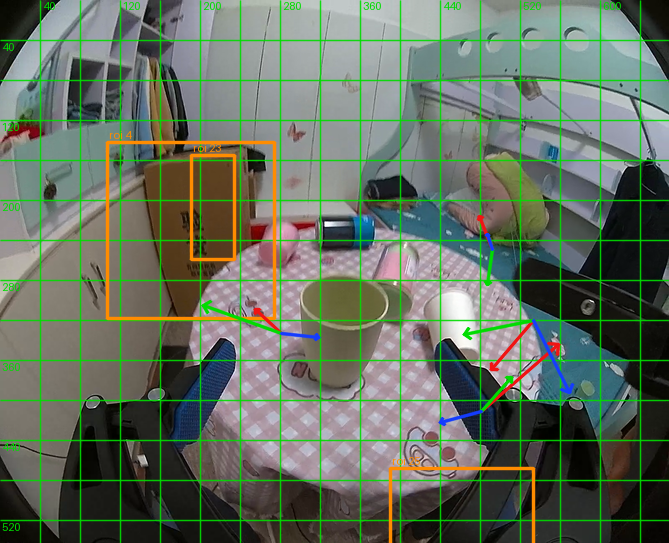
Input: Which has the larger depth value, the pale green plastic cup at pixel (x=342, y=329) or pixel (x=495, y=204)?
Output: pixel (x=495, y=204)
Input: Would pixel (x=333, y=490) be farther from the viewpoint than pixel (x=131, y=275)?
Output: no
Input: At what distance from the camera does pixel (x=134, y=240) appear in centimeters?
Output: 80.0
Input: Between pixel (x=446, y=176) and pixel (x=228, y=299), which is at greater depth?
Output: pixel (x=446, y=176)
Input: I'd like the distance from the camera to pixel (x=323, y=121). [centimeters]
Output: 151.5
